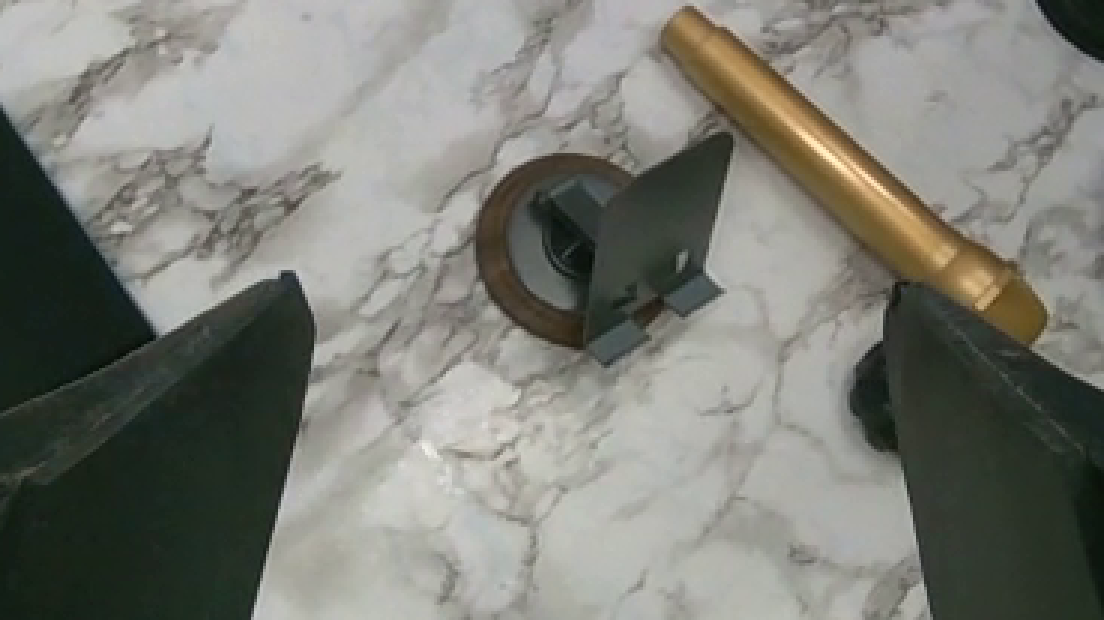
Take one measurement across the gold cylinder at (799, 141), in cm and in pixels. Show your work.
Physical size ≈ 23.2 cm
Edges: (665, 31), (1037, 337)
Apparent size = sqrt((1037 - 665)^2 + (337 - 31)^2) = 482 px
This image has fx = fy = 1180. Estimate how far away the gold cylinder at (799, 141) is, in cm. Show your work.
Depth = focal length * physical size / apparent size = 1180 * 23.2 / 482 = 56.8 cm
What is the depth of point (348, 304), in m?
0.495
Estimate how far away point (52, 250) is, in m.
0.460
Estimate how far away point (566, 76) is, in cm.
58.1
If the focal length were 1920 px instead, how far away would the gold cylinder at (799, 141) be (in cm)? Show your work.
Depth = focal length * physical size / apparent size = 1920 * 23.2 / 482 = 92.4 cm
